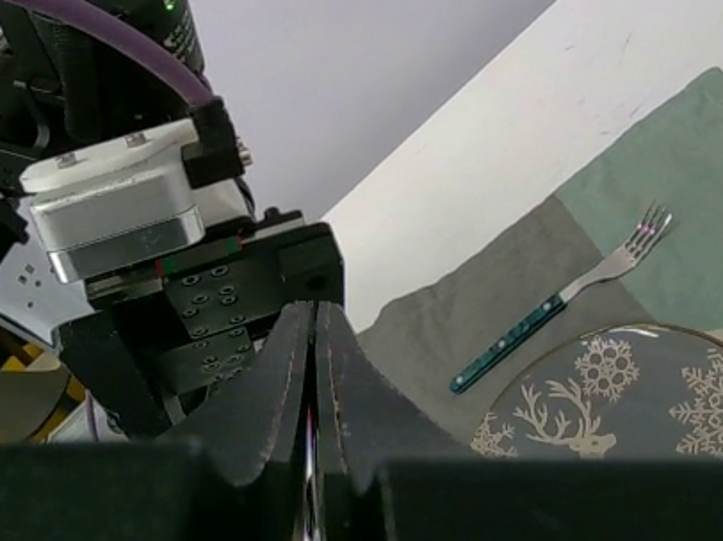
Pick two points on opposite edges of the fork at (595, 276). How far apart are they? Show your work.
Physical span ~ 20.4 cm
Endpoints: (465, 390), (668, 214)
Apparent span = sqrt((668 - 465)**2 + (390 - 214)**2) = 269 px
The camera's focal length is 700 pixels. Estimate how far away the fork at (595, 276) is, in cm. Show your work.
Depth = focal length * physical span / apparent span = 700 * 20.4 / 269 = 53.1 cm
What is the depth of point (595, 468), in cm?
3.3
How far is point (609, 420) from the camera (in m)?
0.443
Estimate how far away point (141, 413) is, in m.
0.250
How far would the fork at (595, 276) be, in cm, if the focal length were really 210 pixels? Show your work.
Depth = focal length * physical span / apparent span = 210 * 20.4 / 269 = 15.9 cm
